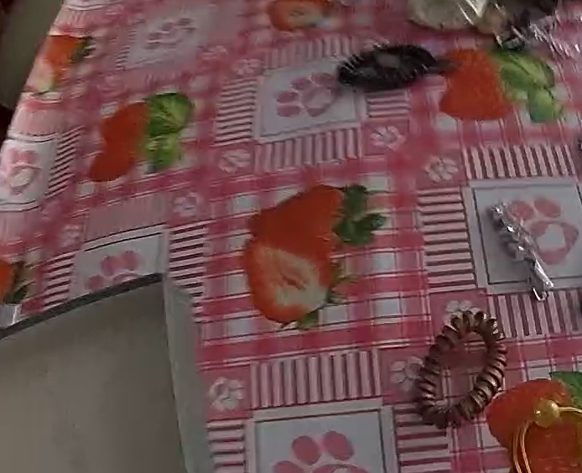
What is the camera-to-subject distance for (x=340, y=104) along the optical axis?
34.4 cm

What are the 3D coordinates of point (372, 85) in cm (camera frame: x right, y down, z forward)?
(5.1, -10.5, 34.4)

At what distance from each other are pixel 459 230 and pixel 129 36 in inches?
14.43

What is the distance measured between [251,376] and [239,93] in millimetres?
209

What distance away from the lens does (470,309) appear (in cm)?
25.5

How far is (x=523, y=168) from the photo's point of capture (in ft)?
0.947

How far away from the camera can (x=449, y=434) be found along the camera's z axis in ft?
0.744

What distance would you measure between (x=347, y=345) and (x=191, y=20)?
0.341 metres

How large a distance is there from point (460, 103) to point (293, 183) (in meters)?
0.120

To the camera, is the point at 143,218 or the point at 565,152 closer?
the point at 565,152

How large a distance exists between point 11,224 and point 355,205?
27.8cm

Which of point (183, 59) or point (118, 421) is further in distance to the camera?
point (183, 59)

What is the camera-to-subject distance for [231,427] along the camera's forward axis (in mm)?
256

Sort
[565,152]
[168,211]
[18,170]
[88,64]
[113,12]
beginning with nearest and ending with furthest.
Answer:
[565,152]
[168,211]
[18,170]
[88,64]
[113,12]

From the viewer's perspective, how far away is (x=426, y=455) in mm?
224

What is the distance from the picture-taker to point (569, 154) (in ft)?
0.942

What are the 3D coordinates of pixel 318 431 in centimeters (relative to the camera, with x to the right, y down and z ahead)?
(1.2, 9.6, 24.3)

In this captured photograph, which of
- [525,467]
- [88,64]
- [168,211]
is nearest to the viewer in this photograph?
[525,467]

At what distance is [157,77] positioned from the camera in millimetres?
412

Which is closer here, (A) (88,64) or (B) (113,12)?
(A) (88,64)

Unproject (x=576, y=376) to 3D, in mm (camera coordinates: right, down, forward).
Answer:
(142, 66, 223)

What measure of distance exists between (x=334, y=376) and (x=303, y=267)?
0.065 m

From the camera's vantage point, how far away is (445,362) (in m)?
0.244
